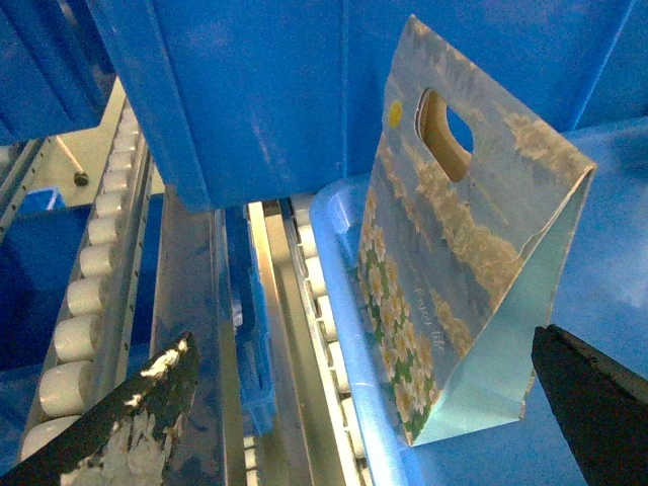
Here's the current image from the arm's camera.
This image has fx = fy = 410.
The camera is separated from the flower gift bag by 5 inches.
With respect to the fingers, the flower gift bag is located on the right.
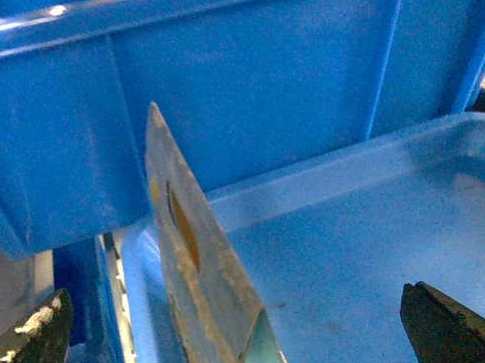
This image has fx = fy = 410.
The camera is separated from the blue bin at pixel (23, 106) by 9 inches.
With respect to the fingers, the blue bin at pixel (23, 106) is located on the left.
